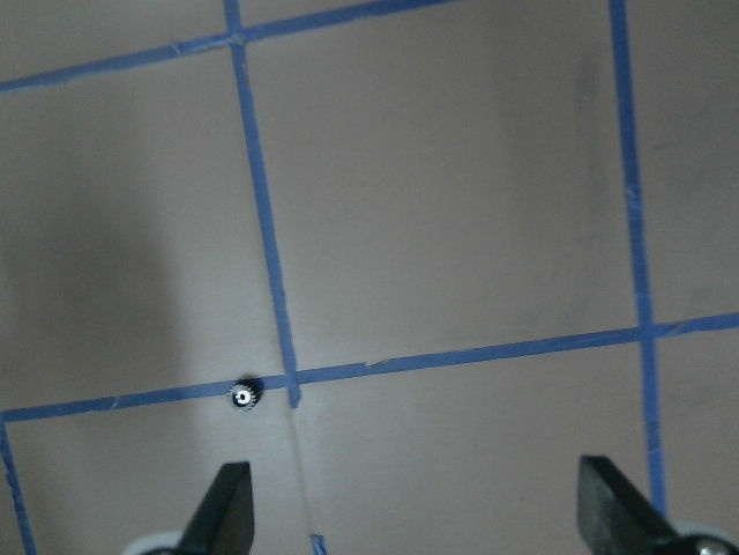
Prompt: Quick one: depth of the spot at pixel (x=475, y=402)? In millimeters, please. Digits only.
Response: 380

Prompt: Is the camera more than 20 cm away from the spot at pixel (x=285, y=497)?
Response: Yes

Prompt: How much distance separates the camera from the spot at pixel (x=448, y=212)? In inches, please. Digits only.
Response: 14.3

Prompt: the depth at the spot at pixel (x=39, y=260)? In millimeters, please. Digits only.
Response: 394

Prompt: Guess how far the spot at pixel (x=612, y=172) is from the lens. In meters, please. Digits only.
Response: 0.350

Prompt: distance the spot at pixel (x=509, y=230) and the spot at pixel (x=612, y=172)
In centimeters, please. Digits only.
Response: 7.5

